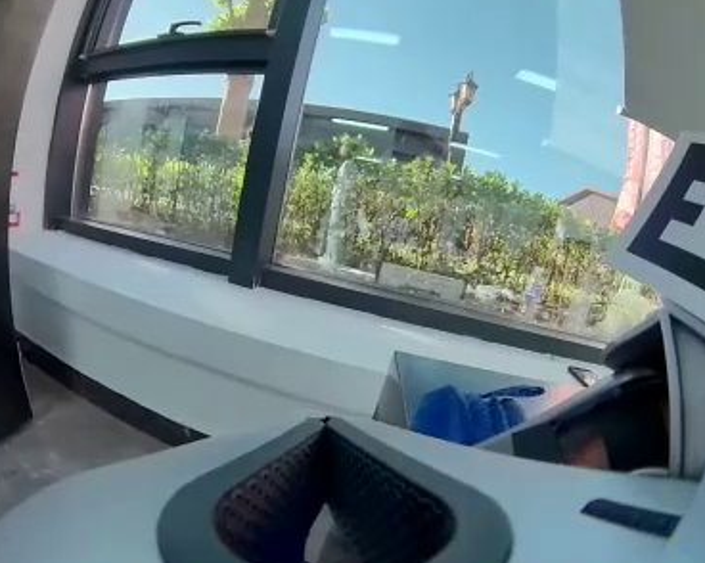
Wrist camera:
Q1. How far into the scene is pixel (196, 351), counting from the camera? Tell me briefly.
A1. The range from the camera to pixel (196, 351) is 0.512 m.

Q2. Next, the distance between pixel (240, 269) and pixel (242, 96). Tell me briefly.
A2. The segment joining pixel (240, 269) and pixel (242, 96) has a length of 0.527 m.

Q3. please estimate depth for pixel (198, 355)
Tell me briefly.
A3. The distance from the camera to pixel (198, 355) is 0.513 m.

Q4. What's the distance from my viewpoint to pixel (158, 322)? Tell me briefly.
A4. The camera sees pixel (158, 322) at a depth of 0.505 m.

